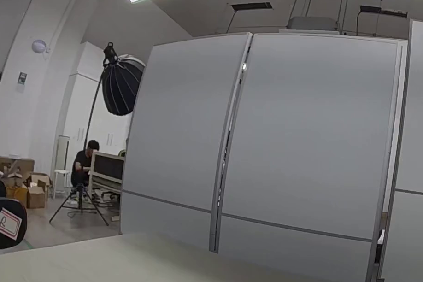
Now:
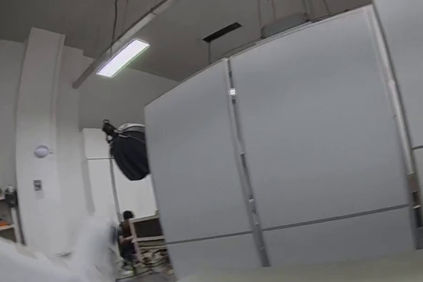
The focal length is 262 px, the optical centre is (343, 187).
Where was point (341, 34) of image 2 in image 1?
[368, 57]
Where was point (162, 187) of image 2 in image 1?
[138, 132]
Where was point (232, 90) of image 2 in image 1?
[244, 65]
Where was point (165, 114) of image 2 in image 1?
[170, 61]
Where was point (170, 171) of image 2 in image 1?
[153, 118]
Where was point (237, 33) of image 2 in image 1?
[265, 14]
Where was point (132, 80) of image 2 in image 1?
[150, 15]
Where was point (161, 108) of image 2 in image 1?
[168, 55]
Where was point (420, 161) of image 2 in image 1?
[396, 204]
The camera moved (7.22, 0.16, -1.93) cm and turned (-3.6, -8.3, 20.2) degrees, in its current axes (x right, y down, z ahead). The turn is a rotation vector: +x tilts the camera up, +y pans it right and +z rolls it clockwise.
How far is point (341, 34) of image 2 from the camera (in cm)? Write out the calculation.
In image 1: (368, 57)
Lens distortion: too large to triangulate
Estimated depth ≈ 143.3 cm
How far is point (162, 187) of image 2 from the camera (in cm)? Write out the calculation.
In image 1: (138, 132)
Lens distortion: too large to triangulate
Estimated depth ≈ 181.5 cm
